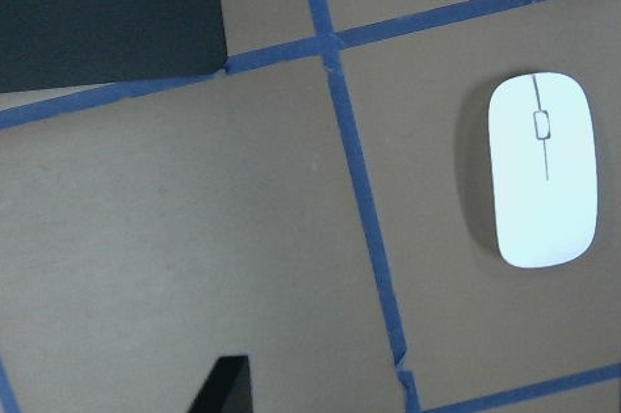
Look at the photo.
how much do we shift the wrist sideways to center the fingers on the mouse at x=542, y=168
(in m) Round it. right by 0.07 metres
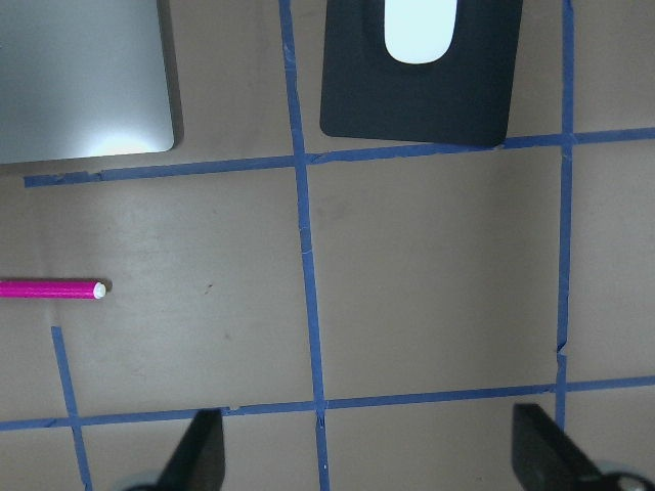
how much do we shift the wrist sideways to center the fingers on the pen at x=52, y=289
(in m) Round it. left by 0.27 metres
